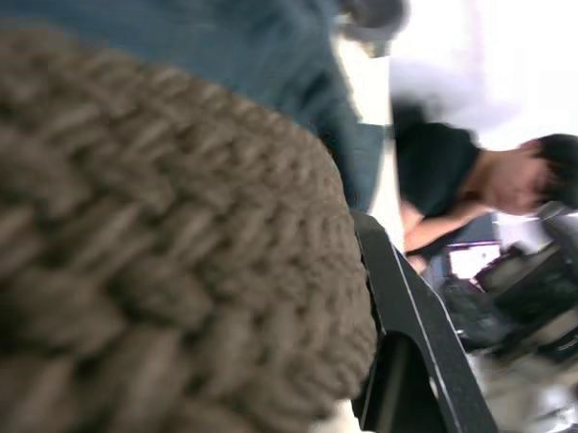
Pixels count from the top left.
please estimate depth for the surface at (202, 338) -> 3.4cm
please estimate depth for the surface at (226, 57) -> 25.1cm
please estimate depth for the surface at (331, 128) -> 33.9cm
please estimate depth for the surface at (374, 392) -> 6.1cm
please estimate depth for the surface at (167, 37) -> 21.4cm
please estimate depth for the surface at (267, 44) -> 28.1cm
